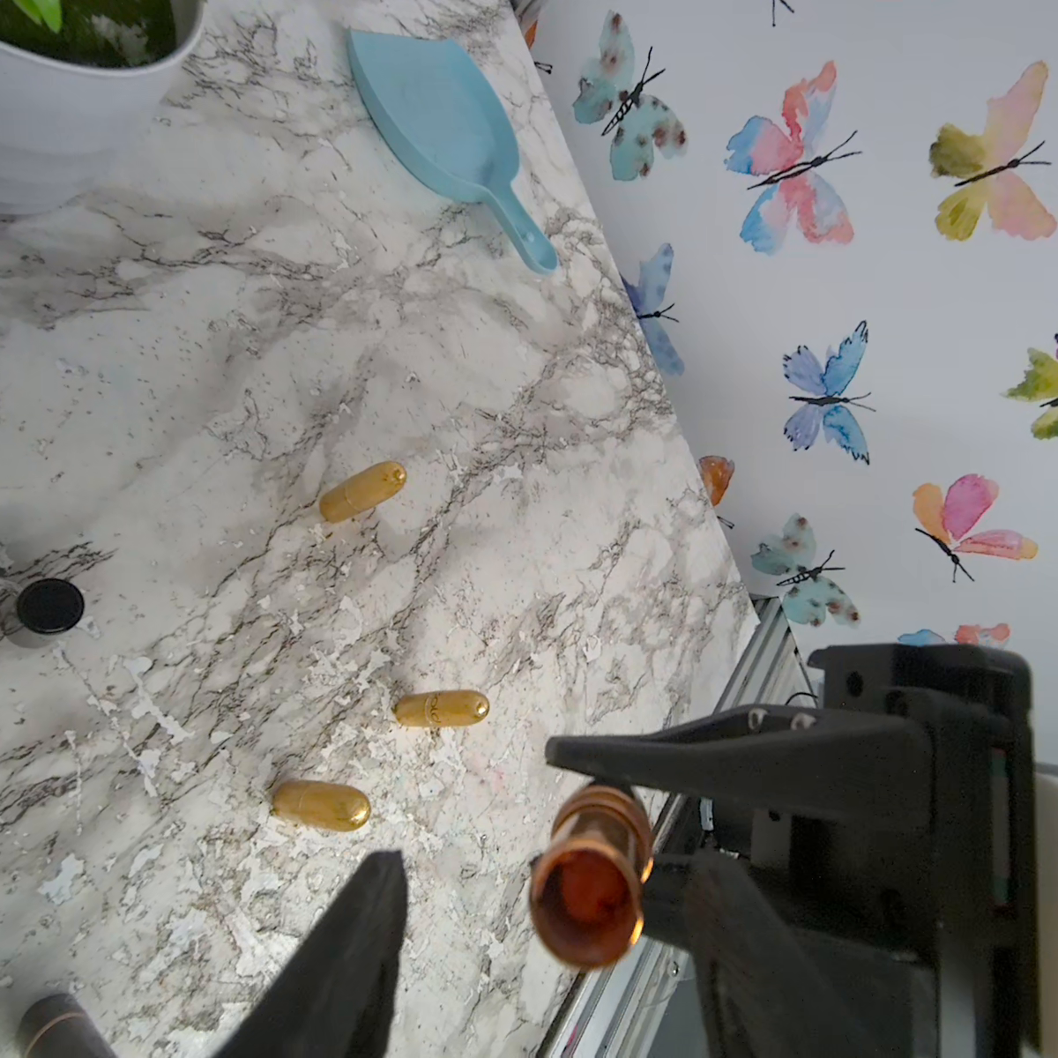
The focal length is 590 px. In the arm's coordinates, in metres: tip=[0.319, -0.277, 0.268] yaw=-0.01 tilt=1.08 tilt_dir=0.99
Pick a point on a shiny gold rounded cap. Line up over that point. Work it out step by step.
Shiny gold rounded cap: pixel (380, 479)
Where the gripper would land: (139, 819)
Gap right in the image ≈ 0.062 m
Gap up in the image ≈ 0.152 m
Image right, in the arm's axes = (cos(yaw), sin(yaw)) = (cos(-0.01), sin(-0.01)) = (1.000, -0.010)
Image up, in the arm's axes = (-sin(yaw), cos(yaw)) = (0.010, 1.000)
Move = gap right · image right + gap up · image up = 0.062 · (1.000, -0.010) + 0.152 · (0.010, 1.000) = (0.064, 0.151) m
Target = tip + move = (0.319, -0.277) + (0.064, 0.151) = (0.383, -0.126) m
Distance to move = √(0.064² + 0.151²) = 0.164 m
Lined up before the move (within 0.02 m)? 0.164 ≥ 0.02, so no
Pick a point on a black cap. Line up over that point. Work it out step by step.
Black cap: pixel (51, 600)
Where the gripper would land: (139, 819)
Gap right in the image ≈ -0.054 m
Gap up in the image ≈ 0.072 m
Image right, in the arm's axes = (cos(yaw), sin(yaw)) = (cos(-0.01), sin(-0.01)) = (1.000, -0.010)
Image up, in the arm's axes = (-sin(yaw), cos(yaw)) = (0.010, 1.000)
Move = gap right · image right + gap up · image up = -0.054 · (1.000, -0.010) + 0.072 · (0.010, 1.000) = (-0.053, 0.073) m
Target = tip + move = (0.319, -0.277) + (-0.053, 0.073) = (0.266, -0.204) m
Distance to move = √((-0.053)² + 0.073²) = 0.090 m
Lined up before the move (within 0.02 m)? 0.090 ≥ 0.02, so no
